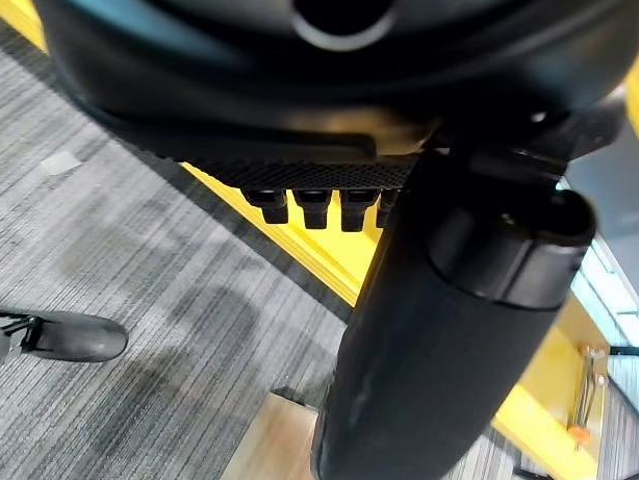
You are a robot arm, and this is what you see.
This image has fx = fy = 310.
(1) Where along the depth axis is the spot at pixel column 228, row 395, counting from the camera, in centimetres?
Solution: That's 55.8 cm.
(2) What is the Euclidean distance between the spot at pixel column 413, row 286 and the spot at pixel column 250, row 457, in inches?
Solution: Roughly 22.3 in.
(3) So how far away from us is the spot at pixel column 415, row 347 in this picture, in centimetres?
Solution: Around 6.2 cm.
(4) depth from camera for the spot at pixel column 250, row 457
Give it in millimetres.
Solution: Around 496 mm.
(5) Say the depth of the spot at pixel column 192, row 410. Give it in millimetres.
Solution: Looks like 528 mm.
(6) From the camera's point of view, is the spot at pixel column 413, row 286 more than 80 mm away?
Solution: Nope.
